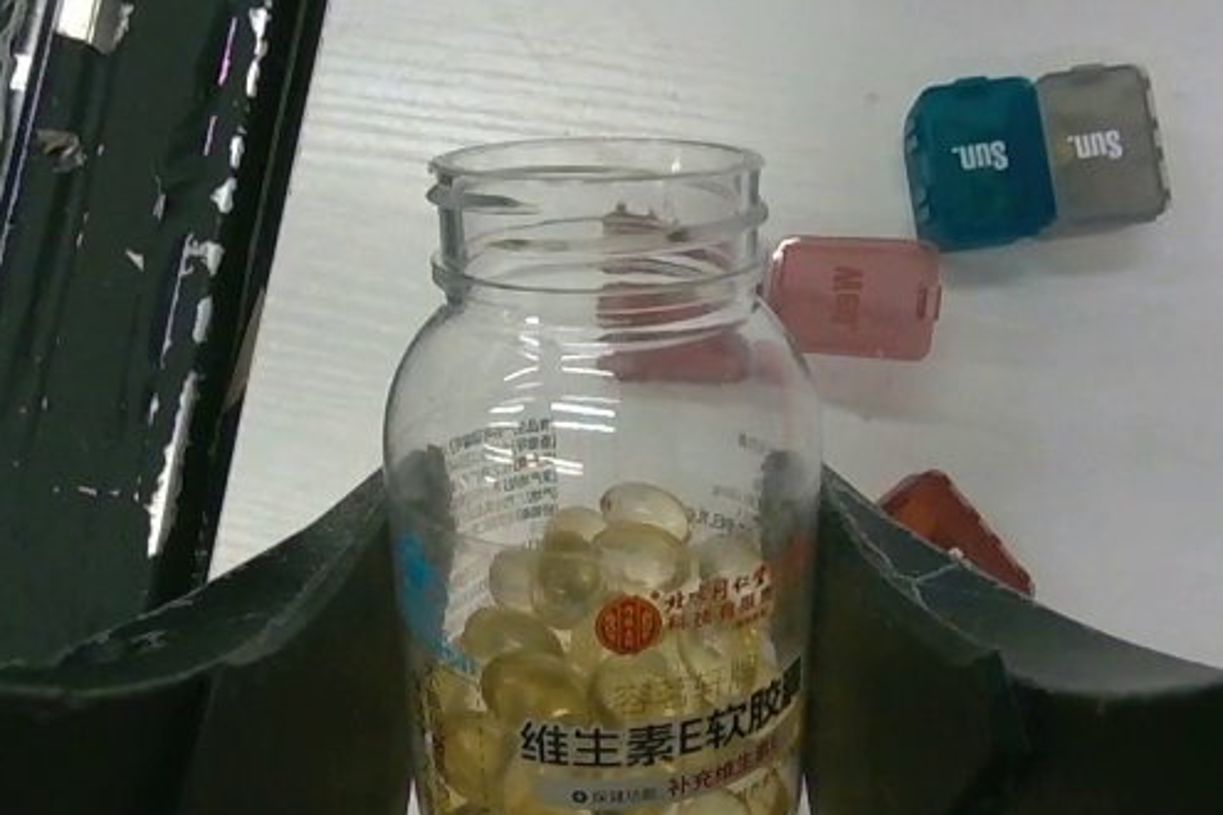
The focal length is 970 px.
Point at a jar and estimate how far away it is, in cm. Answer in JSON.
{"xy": [604, 413], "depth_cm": 9.7}
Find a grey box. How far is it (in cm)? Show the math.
Location: (1098, 107)
Edge pixels: (1097, 64), (1109, 227)
Size in the image = √((1109 − 1097)² + (227 − 64)²) = 163 px
Actual size ≈ 4.1 cm
Distance from the camera = focal length × actual size / size in the image = 970 × 4.1 / 163 = 24.4 cm
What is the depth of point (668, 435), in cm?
9.8
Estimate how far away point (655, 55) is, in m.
0.259
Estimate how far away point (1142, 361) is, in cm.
24.7
